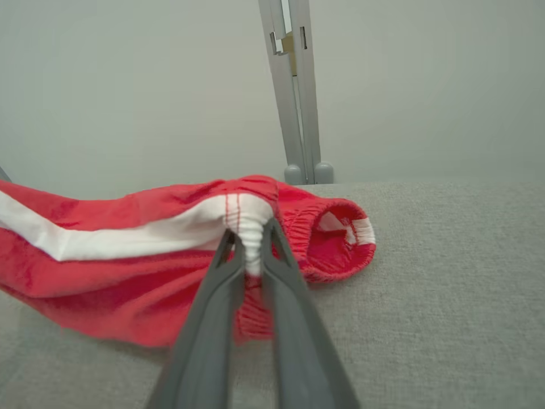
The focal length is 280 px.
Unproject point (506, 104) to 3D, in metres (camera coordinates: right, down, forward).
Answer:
(0.382, -0.165, 0.490)

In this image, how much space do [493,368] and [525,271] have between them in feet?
0.27

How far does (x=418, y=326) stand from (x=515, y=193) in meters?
0.18

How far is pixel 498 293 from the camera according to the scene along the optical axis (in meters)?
0.20

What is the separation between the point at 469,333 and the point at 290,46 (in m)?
0.48

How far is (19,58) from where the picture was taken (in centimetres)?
57.6

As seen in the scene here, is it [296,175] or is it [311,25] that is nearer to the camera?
[311,25]

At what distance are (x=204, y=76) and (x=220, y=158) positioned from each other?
183 millimetres

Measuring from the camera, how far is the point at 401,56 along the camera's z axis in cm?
47.4

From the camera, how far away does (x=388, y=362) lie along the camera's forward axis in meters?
0.17

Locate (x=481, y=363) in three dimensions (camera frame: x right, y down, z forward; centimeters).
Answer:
(11.5, 8.8, 16.3)

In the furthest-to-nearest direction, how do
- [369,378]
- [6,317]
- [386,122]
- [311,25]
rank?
[386,122] → [311,25] → [6,317] → [369,378]

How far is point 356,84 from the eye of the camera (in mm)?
512

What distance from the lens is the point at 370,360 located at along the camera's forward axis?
6.77 inches

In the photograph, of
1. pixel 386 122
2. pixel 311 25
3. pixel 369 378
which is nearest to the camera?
pixel 369 378

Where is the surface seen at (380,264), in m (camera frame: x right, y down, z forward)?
(0.082, 0.046, 0.229)

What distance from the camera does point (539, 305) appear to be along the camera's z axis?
0.609 ft

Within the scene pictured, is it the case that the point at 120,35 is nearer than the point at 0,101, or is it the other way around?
the point at 120,35

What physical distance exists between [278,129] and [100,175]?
53.8cm

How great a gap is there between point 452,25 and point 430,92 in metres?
0.10

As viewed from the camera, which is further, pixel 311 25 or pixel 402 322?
pixel 311 25

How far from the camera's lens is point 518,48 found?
1.451ft

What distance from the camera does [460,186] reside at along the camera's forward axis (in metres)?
0.30
